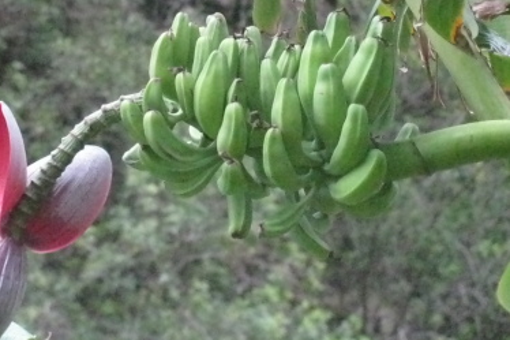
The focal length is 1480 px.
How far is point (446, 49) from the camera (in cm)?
196.1
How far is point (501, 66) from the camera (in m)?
1.986
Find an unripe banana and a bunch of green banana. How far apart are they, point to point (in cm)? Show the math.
Unripe banana: pixel (385, 73), depth: about 185.8 cm
Bunch of green banana: pixel (270, 120), depth: about 190.4 cm
Gap across the image: about 15.4 cm
Depth gap = 190.4 - 185.8 = 4.6 cm
Straight-line distance = sqrt(gap across the image^2 + depth gap^2) = sqrt(15.4^2 + 4.6^2) = 16.1 cm
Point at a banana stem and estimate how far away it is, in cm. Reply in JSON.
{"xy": [63, 161], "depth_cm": 199.0}
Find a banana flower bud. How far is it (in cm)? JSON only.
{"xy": [38, 225], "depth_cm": 205.0}
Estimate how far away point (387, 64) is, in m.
1.863
